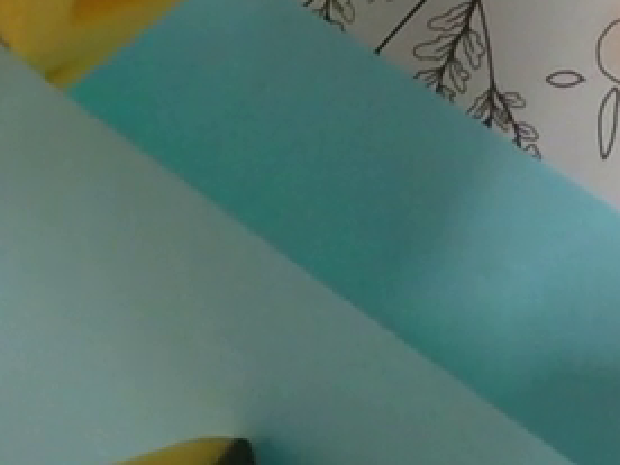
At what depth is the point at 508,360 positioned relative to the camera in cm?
12.0

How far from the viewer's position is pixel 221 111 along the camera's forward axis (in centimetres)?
14.1

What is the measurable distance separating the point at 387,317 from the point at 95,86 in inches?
2.53

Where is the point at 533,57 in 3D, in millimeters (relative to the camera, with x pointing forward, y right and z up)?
(116, 31, 24)

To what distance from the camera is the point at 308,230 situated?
134 mm

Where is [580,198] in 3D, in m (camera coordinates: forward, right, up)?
(0.114, 0.036, 0.004)

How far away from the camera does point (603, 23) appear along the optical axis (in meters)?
0.111

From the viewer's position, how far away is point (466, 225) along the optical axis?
4.81 inches

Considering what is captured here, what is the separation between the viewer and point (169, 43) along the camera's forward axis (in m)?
0.145

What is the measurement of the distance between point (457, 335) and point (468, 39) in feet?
0.137

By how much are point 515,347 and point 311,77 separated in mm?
50

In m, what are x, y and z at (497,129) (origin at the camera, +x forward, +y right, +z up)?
(0.119, 0.026, 0.014)

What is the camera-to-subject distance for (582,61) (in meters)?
0.113

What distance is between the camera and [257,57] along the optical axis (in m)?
0.137

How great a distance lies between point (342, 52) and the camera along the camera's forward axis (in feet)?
0.427
